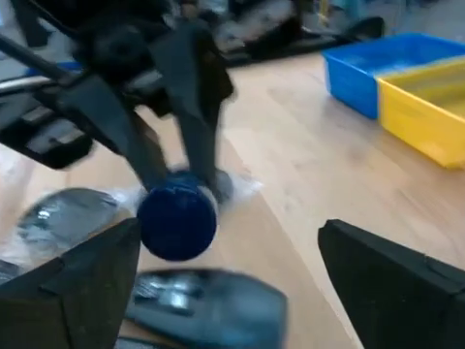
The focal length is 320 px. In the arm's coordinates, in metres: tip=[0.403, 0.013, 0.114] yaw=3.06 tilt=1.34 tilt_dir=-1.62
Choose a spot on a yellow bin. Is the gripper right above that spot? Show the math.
Yellow bin: pixel (447, 122)
Spot straight below the gripper: below the image
Error right in the image ≈ 0.193 m
Error up in the image ≈ 0.169 m
Image right, in the arm's axes = (cos(yaw), sin(yaw)) = (cos(3.06), sin(3.06)) = (-0.997, 0.082)
Image up, in the arm's axes = (-sin(yaw), cos(yaw)) = (-0.082, -0.997)
Move = error right × image right + error up × image up = 0.193 × (-0.997, 0.082) + 0.169 × (-0.082, -0.997) = (-0.206, -0.153) m
Target = tip + move = (0.403, 0.013) + (-0.206, -0.153) = (0.197, -0.140) m
Length of the move = √((-0.206)² + (-0.153)²) = 0.257 m
Lined up (within 0.02 m)? 0.257 ≥ 0.02, so no
